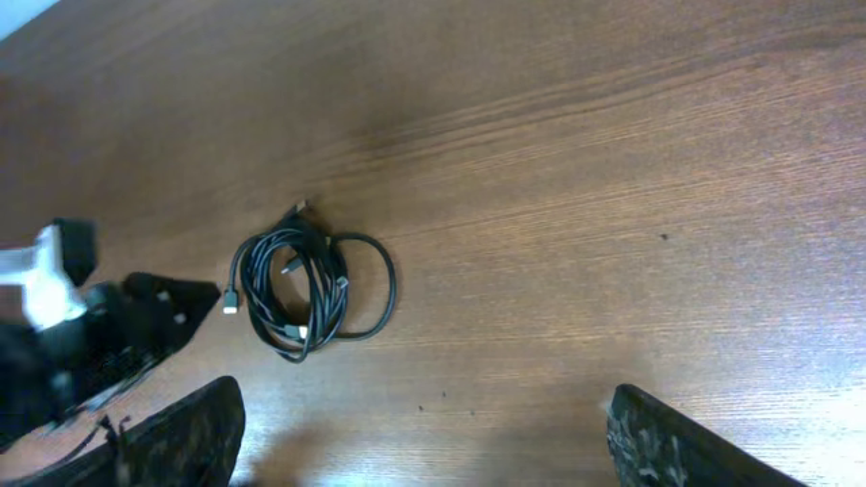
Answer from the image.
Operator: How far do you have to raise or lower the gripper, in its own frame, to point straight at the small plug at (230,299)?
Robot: It's 18.5 cm down in the gripper's frame.
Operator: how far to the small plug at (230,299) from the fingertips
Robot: That's about 44.3 cm.
